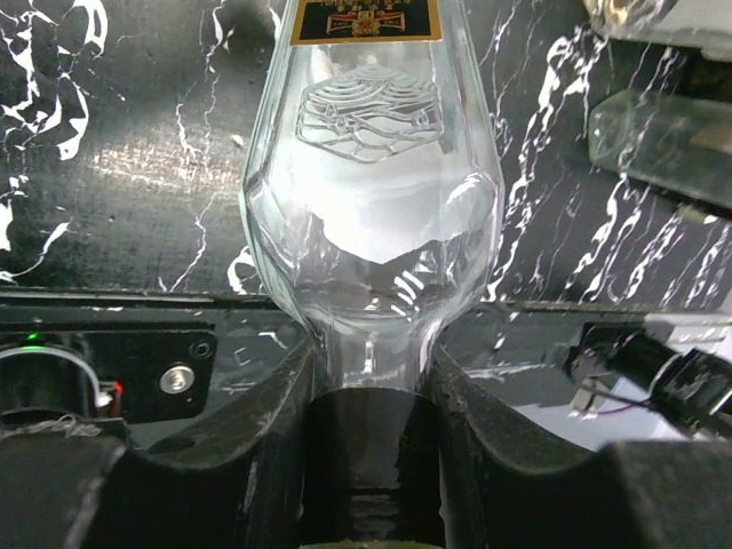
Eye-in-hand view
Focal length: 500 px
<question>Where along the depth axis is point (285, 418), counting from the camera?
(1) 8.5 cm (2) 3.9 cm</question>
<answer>(1)</answer>
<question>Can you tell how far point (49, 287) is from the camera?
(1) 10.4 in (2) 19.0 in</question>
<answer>(1)</answer>
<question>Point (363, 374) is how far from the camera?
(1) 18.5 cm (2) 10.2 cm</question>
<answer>(2)</answer>
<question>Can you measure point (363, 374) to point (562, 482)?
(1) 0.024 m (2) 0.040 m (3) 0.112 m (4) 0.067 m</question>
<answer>(4)</answer>
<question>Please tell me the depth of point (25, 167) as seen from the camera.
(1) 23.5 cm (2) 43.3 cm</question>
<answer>(1)</answer>
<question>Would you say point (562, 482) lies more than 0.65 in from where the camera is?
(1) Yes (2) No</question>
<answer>(1)</answer>
